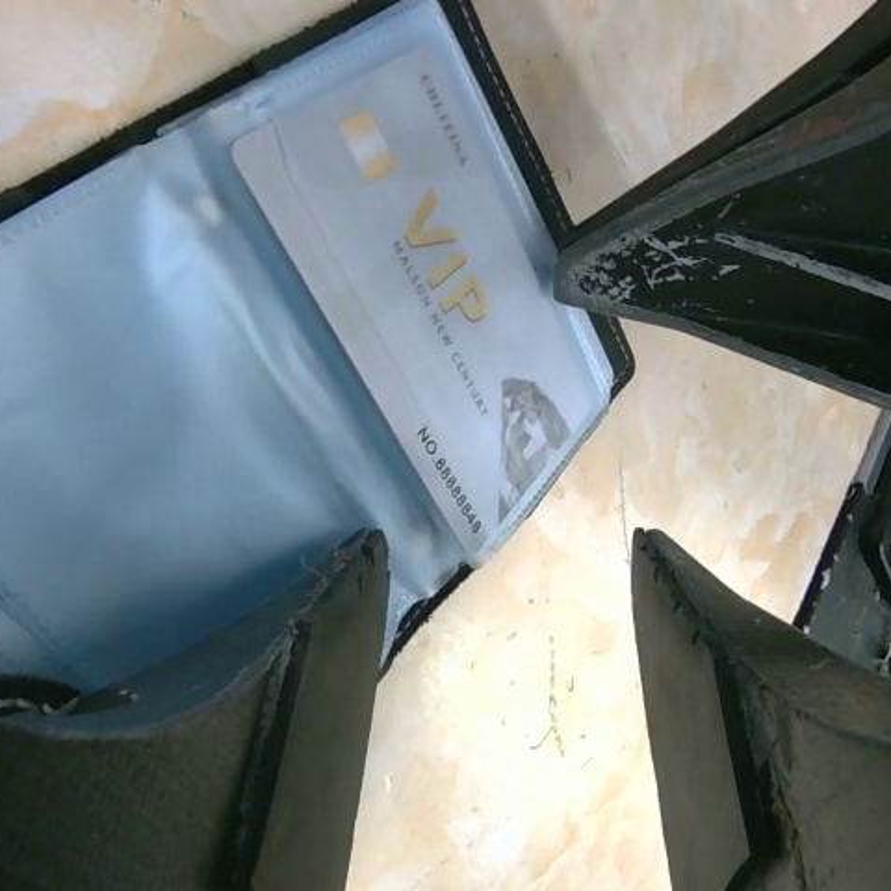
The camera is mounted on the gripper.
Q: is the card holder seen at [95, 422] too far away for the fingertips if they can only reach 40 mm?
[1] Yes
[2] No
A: [1] Yes
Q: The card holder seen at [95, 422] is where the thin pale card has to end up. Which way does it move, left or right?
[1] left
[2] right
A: [1] left
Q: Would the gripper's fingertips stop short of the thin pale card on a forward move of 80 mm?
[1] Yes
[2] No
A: [2] No
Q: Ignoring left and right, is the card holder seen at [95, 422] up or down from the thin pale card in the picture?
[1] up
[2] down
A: [2] down
